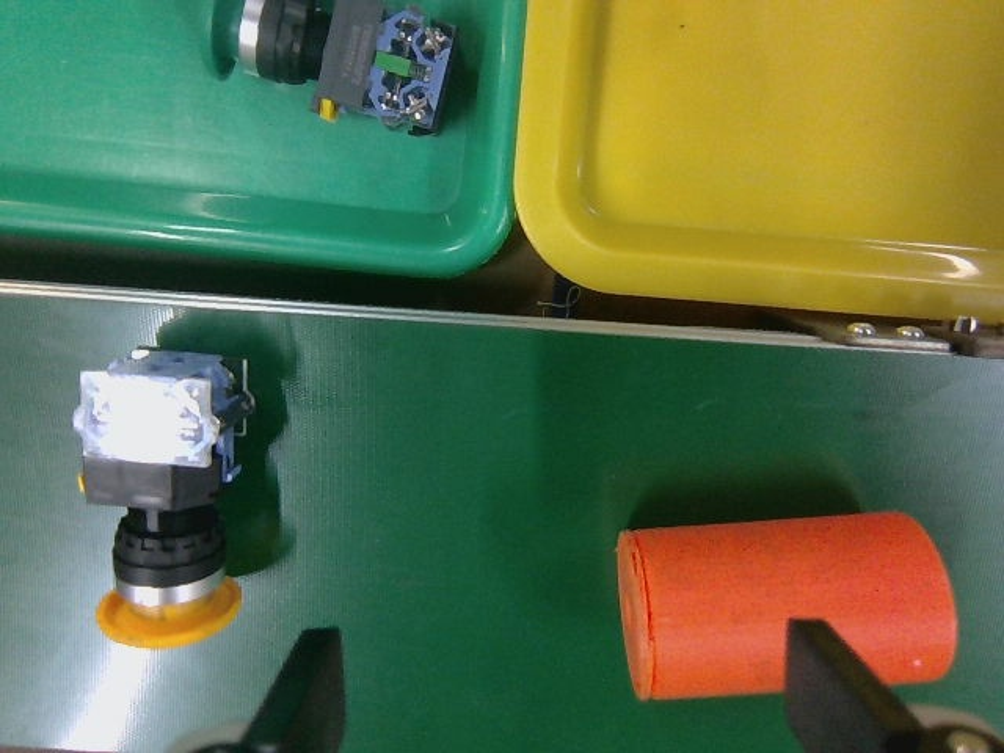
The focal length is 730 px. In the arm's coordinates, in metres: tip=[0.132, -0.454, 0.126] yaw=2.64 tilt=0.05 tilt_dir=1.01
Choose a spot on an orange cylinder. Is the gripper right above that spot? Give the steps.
Orange cylinder: pixel (785, 604)
Going straight down, the gripper lands at: (545, 536)
Offset right in the picture ≈ 0.059 m
Offset up in the picture ≈ -0.006 m
Picture right, in the arm's axes = (cos(yaw), sin(yaw)) = (cos(2.64), sin(2.64)) = (-0.877, 0.481)
Picture up, in the arm's axes = (-sin(yaw), cos(yaw)) = (-0.481, -0.877)
Move = offset right × picture right + offset up × picture up = 0.059 × (-0.877, 0.481) + (-0.006) × (-0.481, -0.877) = (-0.049, 0.034) m
Target = tip + move = (0.132, -0.454) + (-0.049, 0.034) = (0.083, -0.420) m
Distance to move = √((-0.049)² + 0.034²) = 0.060 m
Lined up (within 0.02 m)? 0.060 ≥ 0.02, so no
